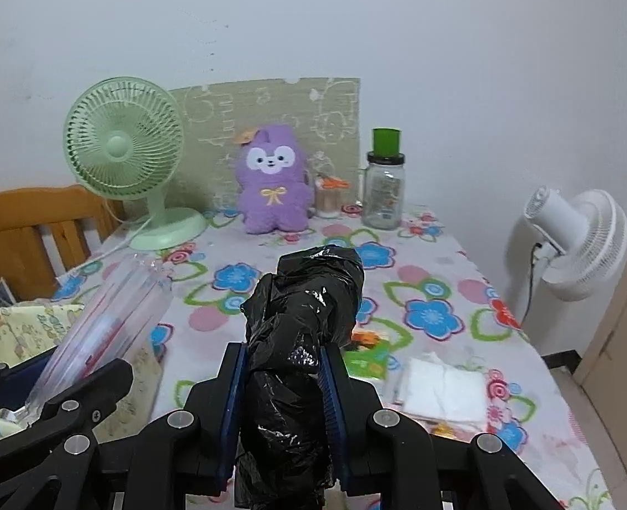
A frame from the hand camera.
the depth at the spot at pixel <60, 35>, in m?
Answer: 0.501 meters
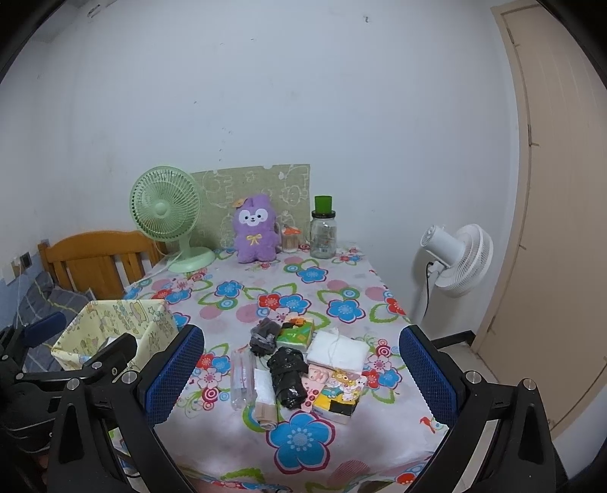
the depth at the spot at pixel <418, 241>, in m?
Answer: 0.866 meters
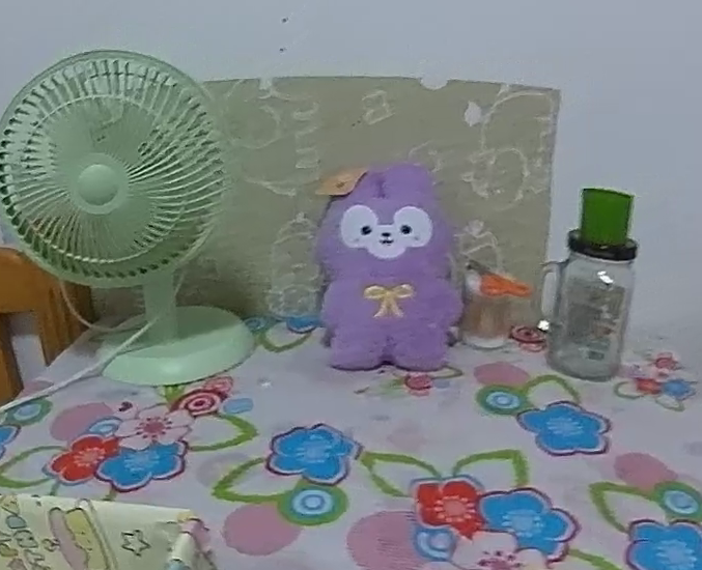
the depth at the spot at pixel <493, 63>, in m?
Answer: 0.661 meters
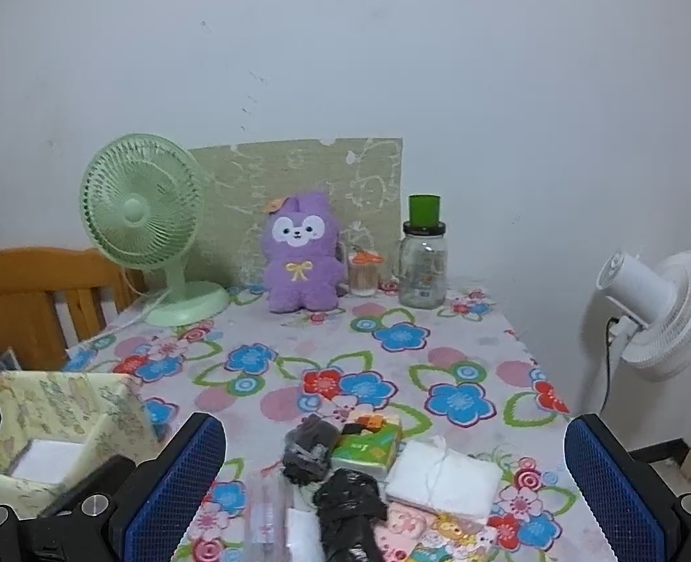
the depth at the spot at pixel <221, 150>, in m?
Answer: 0.737 meters
